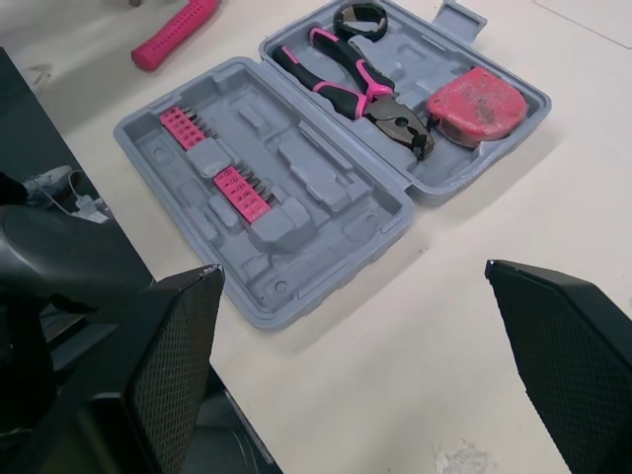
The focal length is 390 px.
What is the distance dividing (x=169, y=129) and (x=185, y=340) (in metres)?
0.26

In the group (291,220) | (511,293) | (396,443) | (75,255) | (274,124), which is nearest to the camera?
(511,293)

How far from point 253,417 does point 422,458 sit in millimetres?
88

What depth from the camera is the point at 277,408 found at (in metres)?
0.21

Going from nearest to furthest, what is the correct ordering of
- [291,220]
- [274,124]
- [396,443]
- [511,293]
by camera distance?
[511,293]
[396,443]
[291,220]
[274,124]

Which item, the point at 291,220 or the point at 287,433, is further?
the point at 291,220

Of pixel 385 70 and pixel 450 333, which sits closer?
pixel 450 333

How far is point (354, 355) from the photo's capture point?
21.5 centimetres

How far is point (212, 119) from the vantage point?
0.30 m

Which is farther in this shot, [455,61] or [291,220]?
[455,61]

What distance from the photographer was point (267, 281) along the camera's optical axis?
23.3 centimetres

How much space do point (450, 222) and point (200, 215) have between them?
0.16m

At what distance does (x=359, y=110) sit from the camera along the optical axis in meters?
0.28

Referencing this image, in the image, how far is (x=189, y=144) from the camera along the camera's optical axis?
0.28 meters

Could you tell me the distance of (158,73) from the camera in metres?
0.36

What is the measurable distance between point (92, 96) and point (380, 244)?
12.05 inches

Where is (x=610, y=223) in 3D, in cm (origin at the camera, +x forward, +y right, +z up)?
(24.1, 18.4, 1.2)

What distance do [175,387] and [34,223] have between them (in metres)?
0.38

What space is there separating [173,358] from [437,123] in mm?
256

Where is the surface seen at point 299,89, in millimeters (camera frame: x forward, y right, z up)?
(299, -14, 119)

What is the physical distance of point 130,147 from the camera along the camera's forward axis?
0.28 meters

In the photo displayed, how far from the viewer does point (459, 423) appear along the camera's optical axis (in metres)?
0.20

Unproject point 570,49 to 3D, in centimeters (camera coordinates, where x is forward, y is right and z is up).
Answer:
(33.0, 21.9, 16.8)
